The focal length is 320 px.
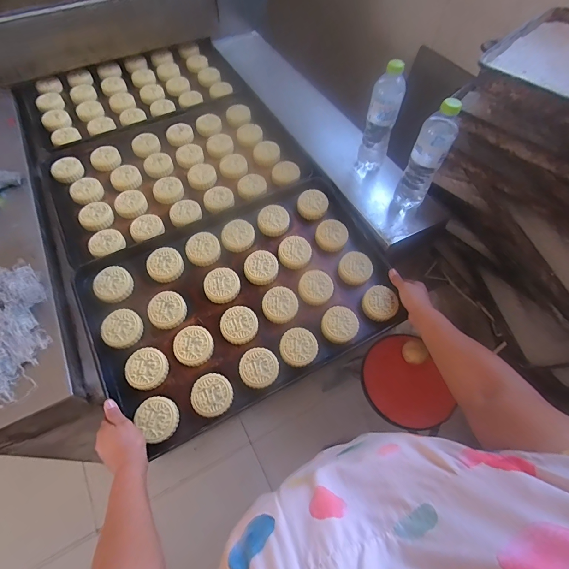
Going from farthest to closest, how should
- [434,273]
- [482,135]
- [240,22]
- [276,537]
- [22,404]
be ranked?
[240,22]
[434,273]
[482,135]
[22,404]
[276,537]

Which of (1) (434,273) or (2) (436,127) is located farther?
(1) (434,273)

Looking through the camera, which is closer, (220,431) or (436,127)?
(436,127)

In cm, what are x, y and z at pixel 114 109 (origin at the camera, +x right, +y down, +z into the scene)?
(-49.6, -50.8, 94.0)

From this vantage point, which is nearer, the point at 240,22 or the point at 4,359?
the point at 4,359

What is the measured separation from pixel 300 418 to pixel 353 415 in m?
0.228

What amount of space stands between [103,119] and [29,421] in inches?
31.23

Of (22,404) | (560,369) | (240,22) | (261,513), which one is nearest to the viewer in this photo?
(261,513)

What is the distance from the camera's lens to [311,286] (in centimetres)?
67.2

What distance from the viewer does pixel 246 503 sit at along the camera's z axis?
1235 millimetres

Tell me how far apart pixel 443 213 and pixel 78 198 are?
917 mm

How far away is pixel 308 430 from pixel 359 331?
0.906 m

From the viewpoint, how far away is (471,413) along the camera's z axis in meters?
0.412

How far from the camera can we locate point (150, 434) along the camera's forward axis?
533 mm

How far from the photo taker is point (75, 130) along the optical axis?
0.885m

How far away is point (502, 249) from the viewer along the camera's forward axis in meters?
0.789

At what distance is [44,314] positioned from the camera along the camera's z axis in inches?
23.69

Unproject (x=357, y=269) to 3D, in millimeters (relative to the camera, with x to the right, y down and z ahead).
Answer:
(155, -31, 696)

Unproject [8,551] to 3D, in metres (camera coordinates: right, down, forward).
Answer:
(-1.087, 1.049, 1.279)

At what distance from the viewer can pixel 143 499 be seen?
42.4 cm

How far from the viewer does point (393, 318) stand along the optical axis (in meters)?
0.657

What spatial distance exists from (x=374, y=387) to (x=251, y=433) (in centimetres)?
62.7

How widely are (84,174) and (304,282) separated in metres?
0.637
